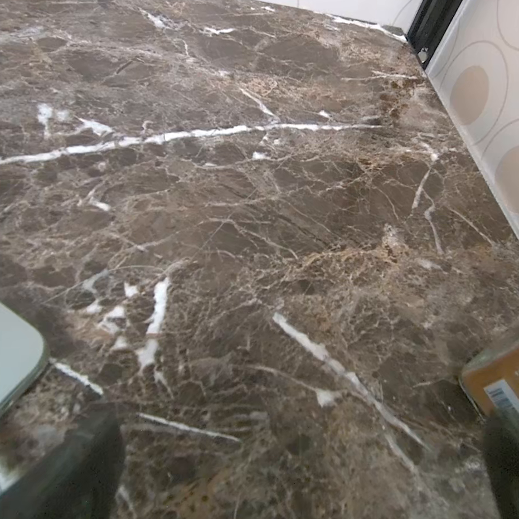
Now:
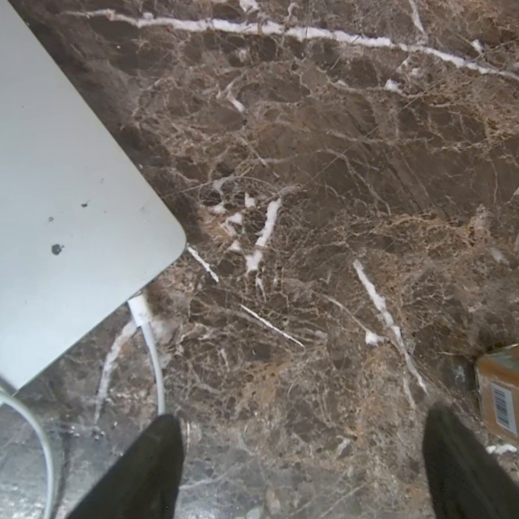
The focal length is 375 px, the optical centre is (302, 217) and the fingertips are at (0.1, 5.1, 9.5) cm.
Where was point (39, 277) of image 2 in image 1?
out of view
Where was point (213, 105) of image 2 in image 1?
[74, 212]
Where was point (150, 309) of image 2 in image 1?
[3, 464]
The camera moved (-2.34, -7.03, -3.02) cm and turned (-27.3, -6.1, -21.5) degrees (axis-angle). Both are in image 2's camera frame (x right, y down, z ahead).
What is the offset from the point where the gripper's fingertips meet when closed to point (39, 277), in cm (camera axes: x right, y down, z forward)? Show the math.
Match in image 1: out of view, so can't triangulate
Estimated depth ≈ 15.7 cm
Right of the camera = (x − centre x) × depth / focal length = (39 − 302) × 15.7 / 375 = -11.0 cm
Down from the camera = (y − centre y) × depth / focal length = (277 − 217) × 15.7 / 375 = 2.5 cm
Offset = (right, down, depth) − fingertips = (-11.0, 2.5, 15.7) − (0.1, 5.1, 9.5) = (-11.1, -2.6, 6.2) cm
Between the fingers? no
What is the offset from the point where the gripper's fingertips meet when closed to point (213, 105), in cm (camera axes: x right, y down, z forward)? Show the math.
Match in image 1: (74, 212)
Lens distortion: small
Corrected for the turn = (74, 212) rotated by (27.3, 6.1, 21.5) degrees = (144, -65)
Disparity in y = -65 − 105 = -170 px
Pixels from centre = -65 − 217 = -282 px
Depth = (focal length × move down − pixels from centre × move ahead) / disparity = (375 × (-7.03) − (-282) × (-3.02)) / (-170) = (-2636.25 − 851.64) / (-170) = -3487.89 / (-170) = 20.5 cm
Right of the camera ≈ -4.9 cm
Down from the camera ≈ -5.7 cm
Offset = (right, down, depth) − fingertips = (-4.9, -5.7, 20.5) − (0.1, 5.1, 9.5) = (-5.0, -10.8, 11.0) cm
Between the fingers? no
